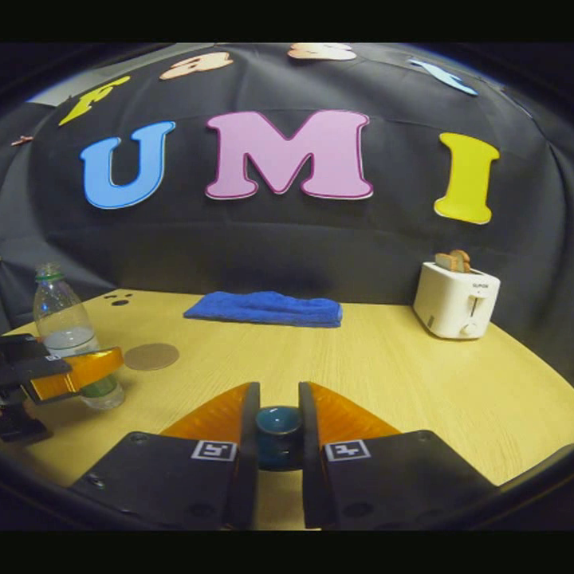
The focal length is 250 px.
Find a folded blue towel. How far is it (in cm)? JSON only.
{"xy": [263, 308], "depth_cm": 60.9}
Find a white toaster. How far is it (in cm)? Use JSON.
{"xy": [456, 300], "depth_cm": 41.5}
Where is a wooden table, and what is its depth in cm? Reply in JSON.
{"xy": [405, 383], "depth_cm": 33.1}
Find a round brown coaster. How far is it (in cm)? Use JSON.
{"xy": [150, 355], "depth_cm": 41.6}
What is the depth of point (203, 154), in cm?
53.5
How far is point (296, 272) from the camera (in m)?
0.639
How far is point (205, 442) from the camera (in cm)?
7.1
